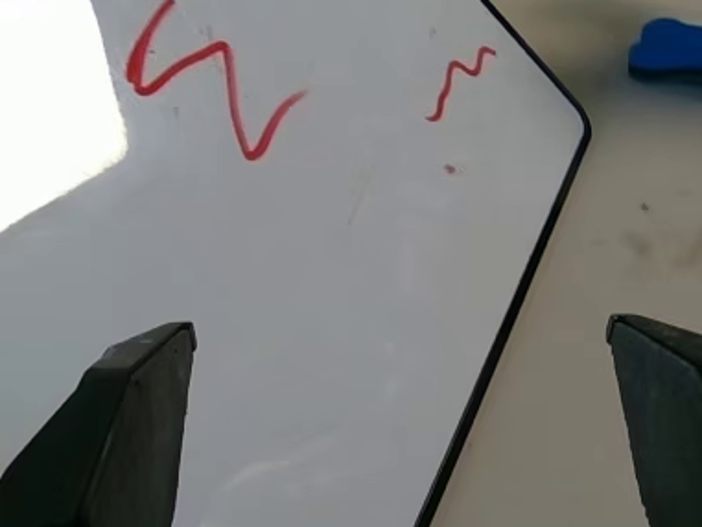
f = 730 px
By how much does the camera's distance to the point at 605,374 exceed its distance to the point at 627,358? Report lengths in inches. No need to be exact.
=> 5 inches.
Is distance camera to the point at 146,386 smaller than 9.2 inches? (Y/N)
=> Y.
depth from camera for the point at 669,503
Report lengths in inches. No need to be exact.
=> 4 inches.
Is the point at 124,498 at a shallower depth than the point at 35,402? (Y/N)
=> Y.
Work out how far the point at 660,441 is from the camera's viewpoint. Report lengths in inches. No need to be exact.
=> 4 inches.
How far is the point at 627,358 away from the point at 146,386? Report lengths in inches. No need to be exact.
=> 3 inches.
